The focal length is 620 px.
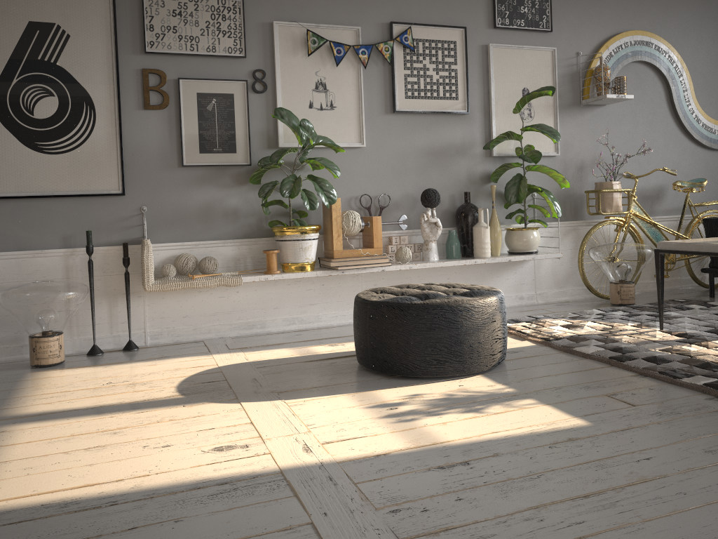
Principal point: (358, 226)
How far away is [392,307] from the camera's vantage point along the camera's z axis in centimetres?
270

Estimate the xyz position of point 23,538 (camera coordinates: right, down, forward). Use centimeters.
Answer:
(-80, 74, 147)

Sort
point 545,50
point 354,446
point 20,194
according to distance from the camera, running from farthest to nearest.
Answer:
point 545,50, point 20,194, point 354,446

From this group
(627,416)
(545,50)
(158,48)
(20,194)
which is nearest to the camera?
(627,416)

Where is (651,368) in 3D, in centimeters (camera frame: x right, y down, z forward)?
(125, 60, 265)

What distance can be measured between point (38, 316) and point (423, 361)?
76.3 inches

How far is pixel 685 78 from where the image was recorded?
5.06 meters

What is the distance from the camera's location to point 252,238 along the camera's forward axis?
386 centimetres

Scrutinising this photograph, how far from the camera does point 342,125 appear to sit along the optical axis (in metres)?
4.06

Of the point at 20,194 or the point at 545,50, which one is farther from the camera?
the point at 545,50

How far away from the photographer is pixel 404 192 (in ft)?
13.9

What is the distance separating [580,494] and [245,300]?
2632mm

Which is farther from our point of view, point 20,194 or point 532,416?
point 20,194

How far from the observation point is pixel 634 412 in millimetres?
2164

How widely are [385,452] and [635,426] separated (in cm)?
83

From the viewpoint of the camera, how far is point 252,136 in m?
3.88

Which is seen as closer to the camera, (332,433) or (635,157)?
(332,433)

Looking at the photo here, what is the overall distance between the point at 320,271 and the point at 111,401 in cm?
148

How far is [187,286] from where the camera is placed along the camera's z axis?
3444mm

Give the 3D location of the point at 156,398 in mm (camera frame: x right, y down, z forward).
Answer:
(-836, 709, 2562)

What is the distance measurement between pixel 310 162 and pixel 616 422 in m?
2.20

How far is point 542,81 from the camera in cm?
459

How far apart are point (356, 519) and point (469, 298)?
138cm
